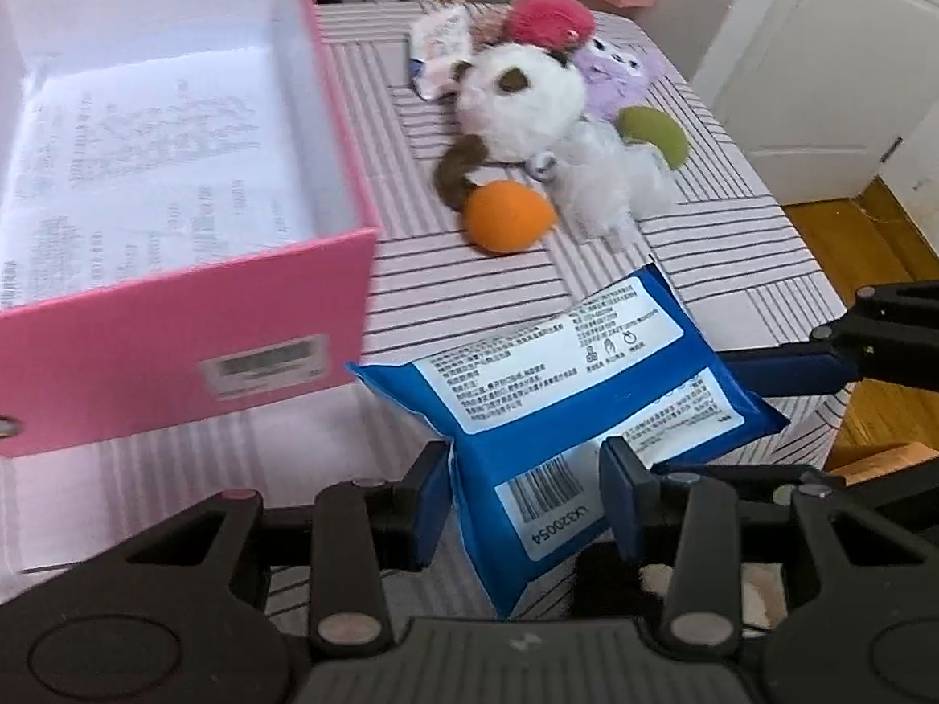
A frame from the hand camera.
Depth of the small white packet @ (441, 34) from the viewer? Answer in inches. The camera is 15.8 in from the small white packet @ (441, 34).
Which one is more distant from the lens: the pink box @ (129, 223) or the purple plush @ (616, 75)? The purple plush is farther.
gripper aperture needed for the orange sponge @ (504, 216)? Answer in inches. Approximately 1.7 in.
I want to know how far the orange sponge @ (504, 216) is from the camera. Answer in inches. Around 12.6 in.
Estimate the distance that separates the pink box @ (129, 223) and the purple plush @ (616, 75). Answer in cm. Around 34.7 cm.
